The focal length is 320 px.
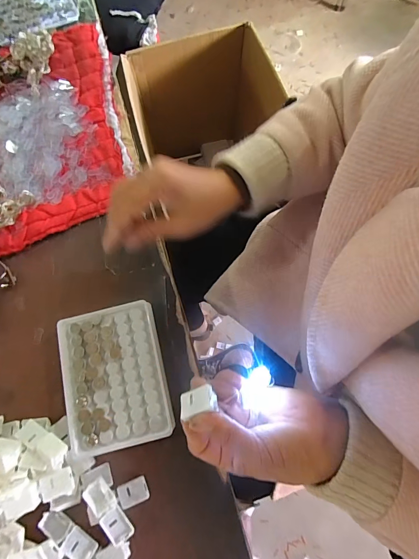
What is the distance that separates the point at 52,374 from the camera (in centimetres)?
34.7

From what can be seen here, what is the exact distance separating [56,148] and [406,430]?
457 millimetres

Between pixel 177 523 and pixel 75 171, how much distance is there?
0.399 metres

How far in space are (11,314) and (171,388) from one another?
0.651 ft

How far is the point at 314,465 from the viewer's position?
0.250 metres

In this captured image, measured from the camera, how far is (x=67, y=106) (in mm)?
409

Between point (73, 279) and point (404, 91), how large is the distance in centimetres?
34.8

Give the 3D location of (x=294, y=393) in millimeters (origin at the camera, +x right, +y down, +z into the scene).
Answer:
(72, 95, 281)

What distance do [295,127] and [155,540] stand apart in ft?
1.398

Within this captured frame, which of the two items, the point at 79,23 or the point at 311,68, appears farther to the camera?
the point at 311,68

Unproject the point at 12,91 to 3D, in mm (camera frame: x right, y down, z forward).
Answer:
(-269, -256, 414)

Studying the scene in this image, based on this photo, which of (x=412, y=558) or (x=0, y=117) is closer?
(x=412, y=558)

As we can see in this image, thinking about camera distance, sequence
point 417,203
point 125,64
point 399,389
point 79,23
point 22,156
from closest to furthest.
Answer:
1. point 417,203
2. point 399,389
3. point 22,156
4. point 79,23
5. point 125,64

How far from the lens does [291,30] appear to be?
1340 mm

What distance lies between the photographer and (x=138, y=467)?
1.078 feet

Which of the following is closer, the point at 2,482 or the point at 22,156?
the point at 2,482

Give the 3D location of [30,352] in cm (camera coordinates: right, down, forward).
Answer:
(-19.6, 7.9, 35.2)

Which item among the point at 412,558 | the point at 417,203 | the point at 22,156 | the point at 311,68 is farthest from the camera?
the point at 311,68

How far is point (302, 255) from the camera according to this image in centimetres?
42.0

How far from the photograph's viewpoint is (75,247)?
0.379 meters

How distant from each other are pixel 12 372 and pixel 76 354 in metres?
0.086

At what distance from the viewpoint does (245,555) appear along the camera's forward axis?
0.319 m

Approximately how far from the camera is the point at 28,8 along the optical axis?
451 millimetres
